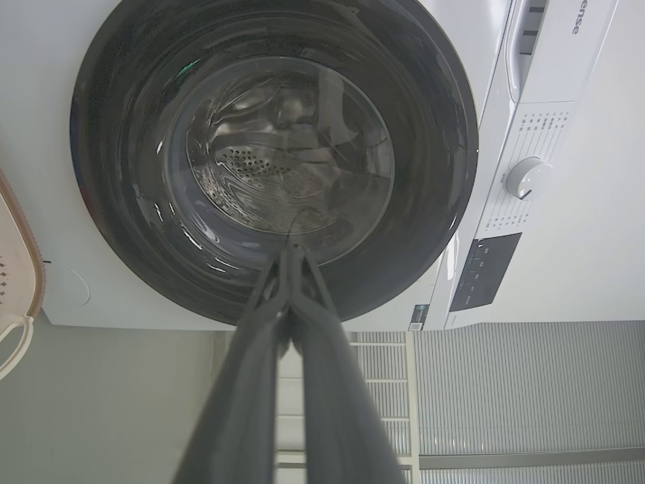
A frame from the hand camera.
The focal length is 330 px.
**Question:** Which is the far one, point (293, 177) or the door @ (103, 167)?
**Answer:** point (293, 177)

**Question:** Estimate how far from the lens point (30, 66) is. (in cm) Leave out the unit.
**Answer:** 35

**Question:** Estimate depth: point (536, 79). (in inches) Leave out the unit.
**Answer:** 15

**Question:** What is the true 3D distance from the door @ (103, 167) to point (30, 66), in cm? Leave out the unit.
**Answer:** 14

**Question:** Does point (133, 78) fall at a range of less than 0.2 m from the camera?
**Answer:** no

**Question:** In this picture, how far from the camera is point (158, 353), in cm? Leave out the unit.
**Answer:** 110

